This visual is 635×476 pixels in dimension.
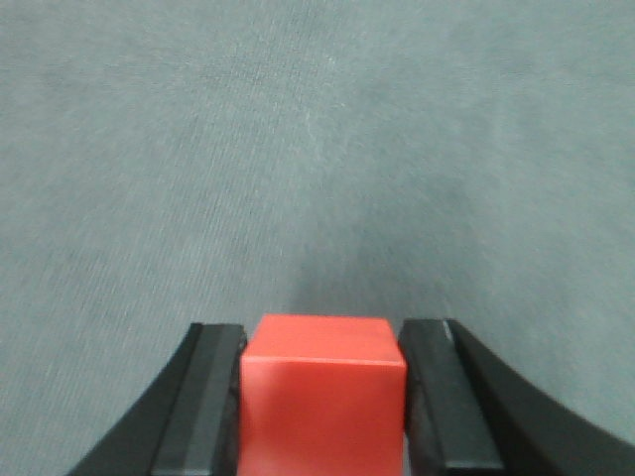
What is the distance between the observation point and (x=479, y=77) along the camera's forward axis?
1.022 feet

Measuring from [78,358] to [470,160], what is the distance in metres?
0.234

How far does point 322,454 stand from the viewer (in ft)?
0.337

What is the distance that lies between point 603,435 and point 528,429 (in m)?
0.011

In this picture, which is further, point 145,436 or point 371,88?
point 371,88

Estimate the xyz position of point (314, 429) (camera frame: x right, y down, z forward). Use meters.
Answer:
(-0.001, 0.043, 0.101)

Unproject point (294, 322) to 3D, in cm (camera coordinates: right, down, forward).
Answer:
(-0.6, 2.5, 11.9)

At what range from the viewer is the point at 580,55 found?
32.5cm

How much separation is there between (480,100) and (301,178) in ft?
0.409

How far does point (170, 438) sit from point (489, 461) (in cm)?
4.8

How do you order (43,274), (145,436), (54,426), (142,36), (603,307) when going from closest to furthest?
(145,436)
(54,426)
(43,274)
(603,307)
(142,36)

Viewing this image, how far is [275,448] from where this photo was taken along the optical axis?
0.102 metres

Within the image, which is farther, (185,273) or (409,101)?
(409,101)

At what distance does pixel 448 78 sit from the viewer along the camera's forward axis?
1.014 feet

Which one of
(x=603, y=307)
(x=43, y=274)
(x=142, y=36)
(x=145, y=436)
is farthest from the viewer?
(x=142, y=36)

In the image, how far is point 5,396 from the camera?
0.226m

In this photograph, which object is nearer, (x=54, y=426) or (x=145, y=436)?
(x=145, y=436)

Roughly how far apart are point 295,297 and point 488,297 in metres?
0.103

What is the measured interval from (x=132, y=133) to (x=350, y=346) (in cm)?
21.6

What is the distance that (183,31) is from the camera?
302 mm

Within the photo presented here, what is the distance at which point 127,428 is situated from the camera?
0.251ft

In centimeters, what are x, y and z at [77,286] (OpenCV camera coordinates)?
(-11.9, 3.2, 24.5)

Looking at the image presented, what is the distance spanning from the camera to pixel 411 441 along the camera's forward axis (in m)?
0.094
